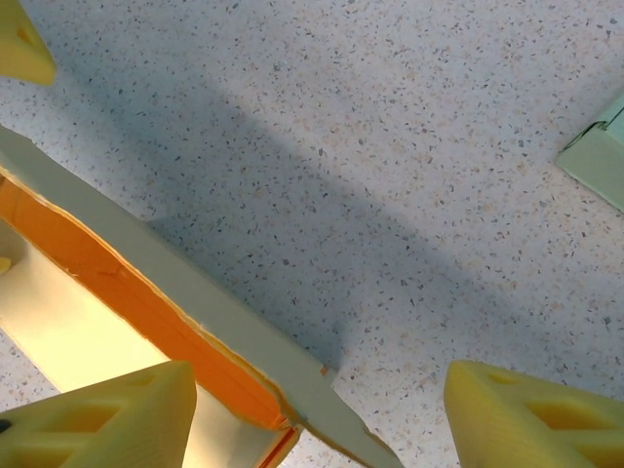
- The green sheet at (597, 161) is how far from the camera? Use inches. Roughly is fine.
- The green sheet at (597, 161) sits about 8 in away.
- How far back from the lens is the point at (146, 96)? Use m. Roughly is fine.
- Its depth is about 0.27 m.
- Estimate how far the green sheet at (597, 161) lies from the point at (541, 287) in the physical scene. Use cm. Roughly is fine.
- It comes to 7 cm.
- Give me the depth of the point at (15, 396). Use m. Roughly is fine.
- 0.23 m from the camera.
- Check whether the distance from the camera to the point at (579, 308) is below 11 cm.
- No.
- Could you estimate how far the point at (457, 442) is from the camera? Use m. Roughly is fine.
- It's roughly 0.09 m from the lens.
